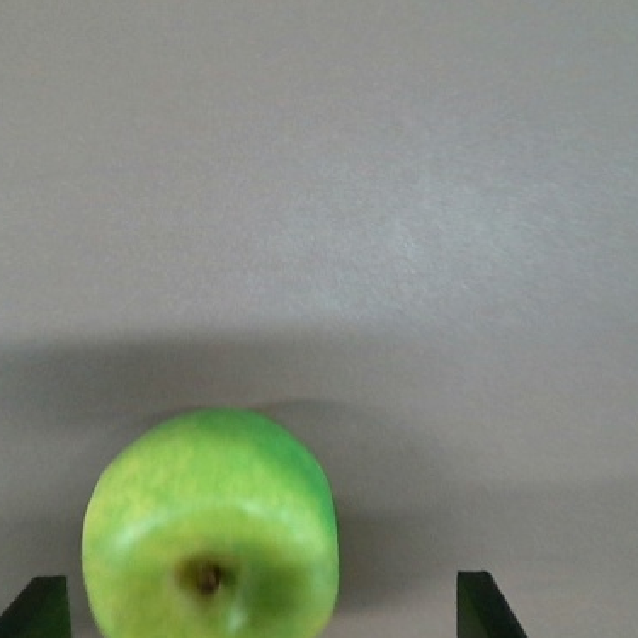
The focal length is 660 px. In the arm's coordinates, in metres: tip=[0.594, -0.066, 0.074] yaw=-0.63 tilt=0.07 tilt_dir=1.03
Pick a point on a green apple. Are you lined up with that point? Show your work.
Green apple: pixel (210, 523)
Going straight down, the gripper lands at: (266, 564)
Offset right in the image ≈ -0.015 m
Offset up in the image ≈ 0.012 m
Image right, in the arm's axes = (cos(yaw), sin(yaw)) = (cos(-0.63), sin(-0.63)) = (0.808, -0.589)
Image up, in the arm's axes = (-sin(yaw), cos(yaw)) = (0.589, 0.808)
Move = offset right · image right + offset up · image up = -0.015 · (0.808, -0.589) + 0.012 · (0.589, 0.808) = (-0.005, 0.019) m
Target = tip + move = (0.594, -0.066) + (-0.005, 0.019) = (0.589, -0.047) m
Length of the move = √((-0.005)² + 0.019²) = 0.01965 m
Lined up (within 0.02 m)? 0.01965 < 0.02, so yes
